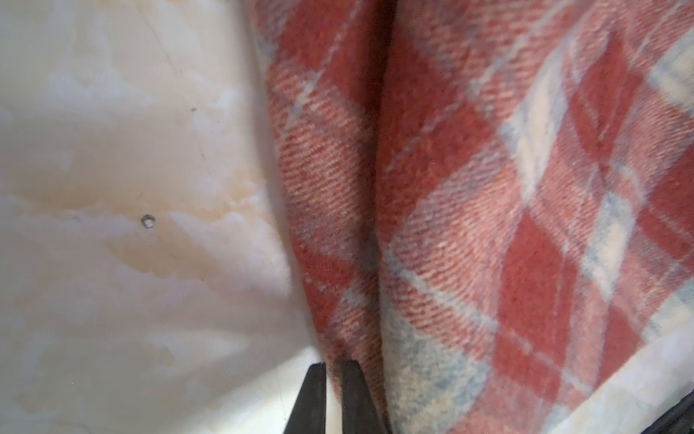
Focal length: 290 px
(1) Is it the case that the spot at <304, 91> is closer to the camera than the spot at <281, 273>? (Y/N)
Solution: Y
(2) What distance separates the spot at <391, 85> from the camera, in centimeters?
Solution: roughly 6.9 centimetres
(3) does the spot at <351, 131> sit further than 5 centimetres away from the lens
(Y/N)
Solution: Y
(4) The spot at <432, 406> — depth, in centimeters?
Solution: roughly 8.1 centimetres
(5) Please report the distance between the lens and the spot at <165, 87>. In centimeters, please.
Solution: roughly 7.5 centimetres
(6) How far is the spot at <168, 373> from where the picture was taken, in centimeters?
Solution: roughly 8.4 centimetres
